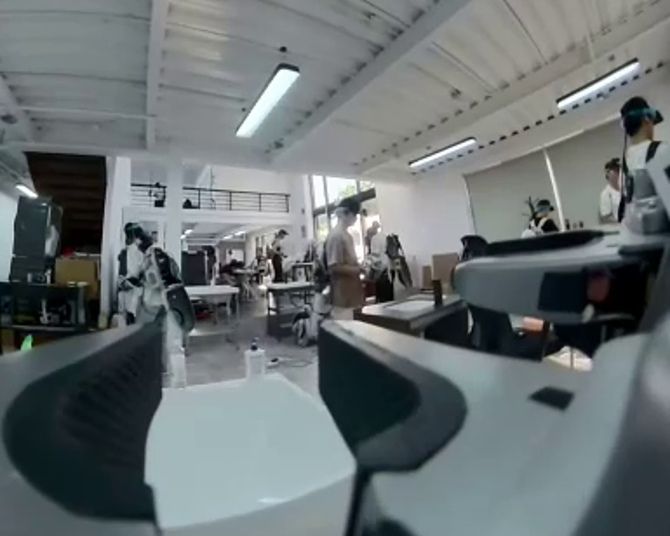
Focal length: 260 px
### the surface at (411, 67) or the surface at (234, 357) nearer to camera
That's the surface at (411, 67).

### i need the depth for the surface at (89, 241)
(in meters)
That's 2.97 metres.

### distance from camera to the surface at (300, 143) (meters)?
Maybe 3.23 metres.

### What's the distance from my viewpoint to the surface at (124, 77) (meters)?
Roughly 1.43 metres from the viewpoint.

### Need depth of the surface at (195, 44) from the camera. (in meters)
It's roughly 1.37 metres from the lens.

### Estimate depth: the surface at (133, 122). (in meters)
2.19 metres from the camera.

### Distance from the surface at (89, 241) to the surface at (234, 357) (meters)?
Roughly 2.95 metres.

